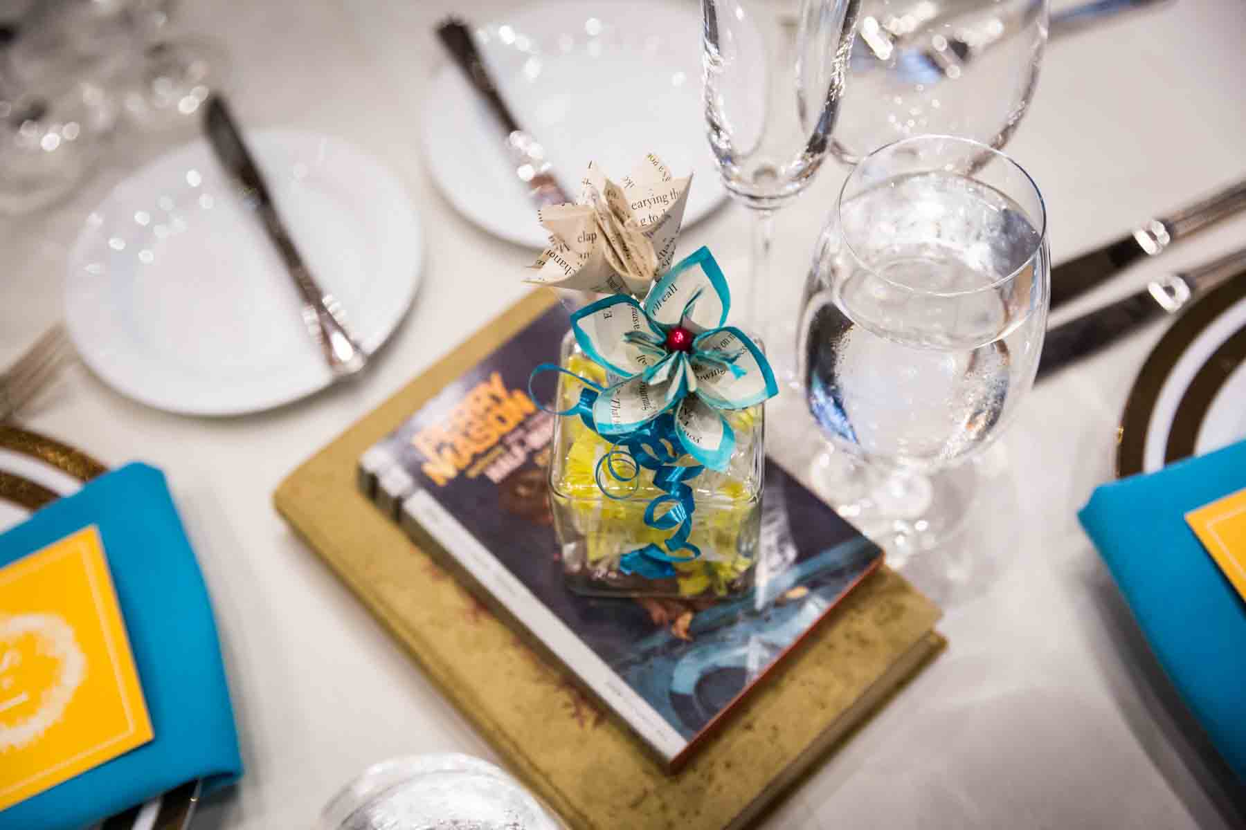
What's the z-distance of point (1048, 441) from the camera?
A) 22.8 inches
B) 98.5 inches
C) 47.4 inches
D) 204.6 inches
A
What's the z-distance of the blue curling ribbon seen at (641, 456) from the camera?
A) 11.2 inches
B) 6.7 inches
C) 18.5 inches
C
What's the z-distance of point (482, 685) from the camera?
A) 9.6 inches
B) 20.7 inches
B
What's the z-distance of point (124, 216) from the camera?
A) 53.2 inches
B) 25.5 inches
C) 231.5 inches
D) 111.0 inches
B
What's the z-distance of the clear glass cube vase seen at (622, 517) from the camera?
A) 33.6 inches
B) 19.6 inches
B
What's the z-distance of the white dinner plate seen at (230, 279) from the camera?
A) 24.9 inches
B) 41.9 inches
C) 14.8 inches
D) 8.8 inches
A
